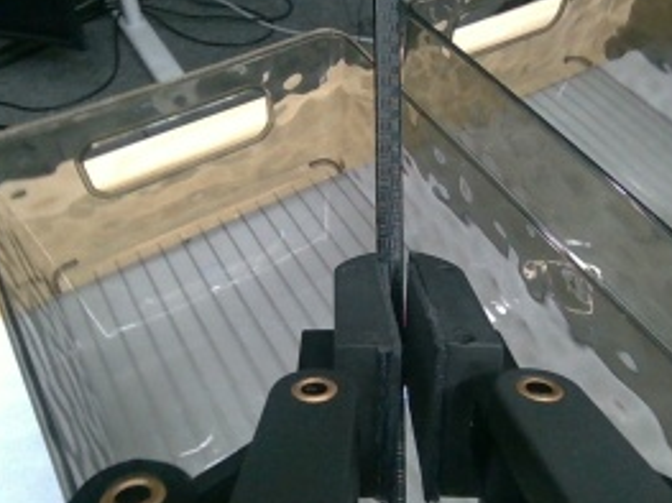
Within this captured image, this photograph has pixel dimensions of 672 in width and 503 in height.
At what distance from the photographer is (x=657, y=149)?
308mm

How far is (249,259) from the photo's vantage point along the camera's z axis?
10.11 inches

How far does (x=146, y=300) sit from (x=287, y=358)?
6.8 centimetres

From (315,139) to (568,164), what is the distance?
121mm

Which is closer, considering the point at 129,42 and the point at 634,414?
the point at 634,414

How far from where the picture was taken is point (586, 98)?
0.332 metres

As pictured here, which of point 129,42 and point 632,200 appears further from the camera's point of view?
point 129,42

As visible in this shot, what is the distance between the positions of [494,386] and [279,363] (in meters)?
0.165

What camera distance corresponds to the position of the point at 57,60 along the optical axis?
1439 millimetres

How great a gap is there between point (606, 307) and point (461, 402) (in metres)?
0.108

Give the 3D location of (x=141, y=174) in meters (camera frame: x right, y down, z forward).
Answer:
(-0.084, -0.033, 0.242)

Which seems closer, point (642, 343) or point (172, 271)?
point (642, 343)

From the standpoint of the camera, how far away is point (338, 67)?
24.5 cm

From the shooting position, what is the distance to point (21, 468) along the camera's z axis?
202mm

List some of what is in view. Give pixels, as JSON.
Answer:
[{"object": "dark chopstick", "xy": [389, 113]}]

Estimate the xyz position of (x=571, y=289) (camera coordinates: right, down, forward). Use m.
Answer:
(0.075, 0.012, 0.176)

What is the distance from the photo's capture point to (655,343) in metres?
0.154

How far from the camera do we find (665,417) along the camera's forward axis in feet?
0.531
